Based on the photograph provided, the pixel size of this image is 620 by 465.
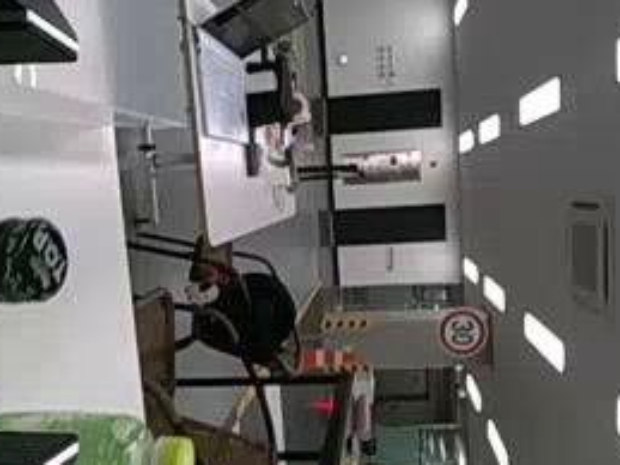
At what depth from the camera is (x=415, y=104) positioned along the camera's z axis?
7.589 meters

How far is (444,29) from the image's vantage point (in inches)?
295.43

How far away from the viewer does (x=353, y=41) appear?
746.2cm

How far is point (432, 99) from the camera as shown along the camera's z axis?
7.593m

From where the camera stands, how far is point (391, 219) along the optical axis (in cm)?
795.1
